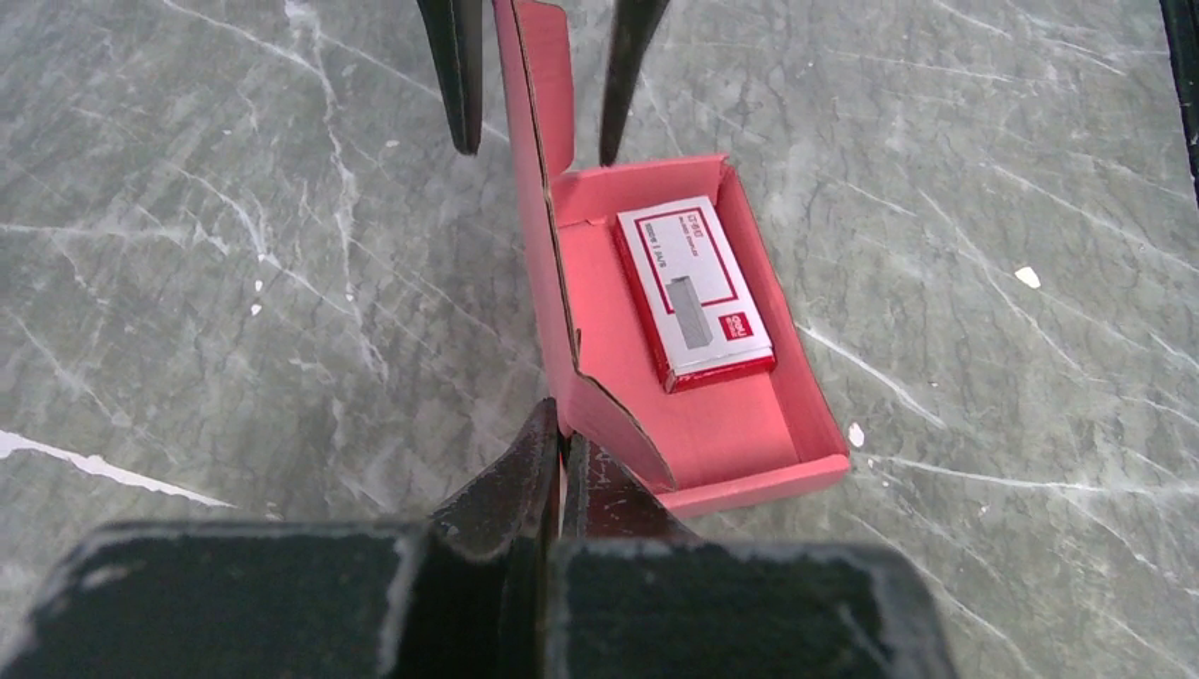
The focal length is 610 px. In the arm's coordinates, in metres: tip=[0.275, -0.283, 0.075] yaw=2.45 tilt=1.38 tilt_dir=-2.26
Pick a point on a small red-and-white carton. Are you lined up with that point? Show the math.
Small red-and-white carton: pixel (702, 321)
Spot straight below the gripper: (581, 485)
Error right in the picture ≈ 0.041 m
Error up in the picture ≈ 0.052 m
Picture right, in the arm's axes = (cos(yaw), sin(yaw)) = (cos(2.45), sin(2.45)) = (-0.770, 0.638)
Picture up, in the arm's axes = (-sin(yaw), cos(yaw)) = (-0.638, -0.770)
Move = error right × picture right + error up × picture up = 0.041 × (-0.770, 0.638) + 0.052 × (-0.638, -0.770) = (-0.065, -0.014) m
Target = tip + move = (0.275, -0.283) + (-0.065, -0.014) = (0.210, -0.297) m
Distance to move = √((-0.065)² + (-0.014)²) = 0.066 m
Lined up (within 0.02 m)? 0.066 ≥ 0.02, so no
